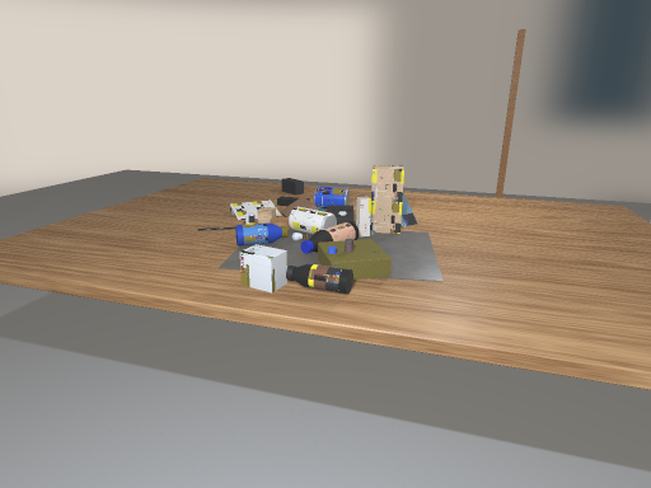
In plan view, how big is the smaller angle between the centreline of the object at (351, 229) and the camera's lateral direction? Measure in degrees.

approx. 49 degrees

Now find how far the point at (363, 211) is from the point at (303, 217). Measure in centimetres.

approx. 16 centimetres

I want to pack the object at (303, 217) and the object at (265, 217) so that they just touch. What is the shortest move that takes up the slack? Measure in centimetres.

approx. 9 centimetres

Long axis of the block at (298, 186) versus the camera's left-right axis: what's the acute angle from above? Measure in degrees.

approx. 50 degrees

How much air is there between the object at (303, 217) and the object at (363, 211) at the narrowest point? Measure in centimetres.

approx. 5 centimetres

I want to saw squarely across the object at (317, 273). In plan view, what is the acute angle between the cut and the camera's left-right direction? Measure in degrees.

approx. 70 degrees

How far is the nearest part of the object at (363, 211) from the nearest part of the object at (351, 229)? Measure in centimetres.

approx. 4 centimetres

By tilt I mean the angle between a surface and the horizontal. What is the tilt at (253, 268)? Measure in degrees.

approx. 90 degrees

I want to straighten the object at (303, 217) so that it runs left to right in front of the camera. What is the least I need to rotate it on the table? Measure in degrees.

approx. 38 degrees

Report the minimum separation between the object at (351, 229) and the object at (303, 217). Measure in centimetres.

approx. 3 centimetres

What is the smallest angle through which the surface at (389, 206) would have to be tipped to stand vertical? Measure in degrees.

approx. 0 degrees

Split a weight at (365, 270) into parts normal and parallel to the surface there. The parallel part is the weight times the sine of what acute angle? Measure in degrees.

approx. 90 degrees

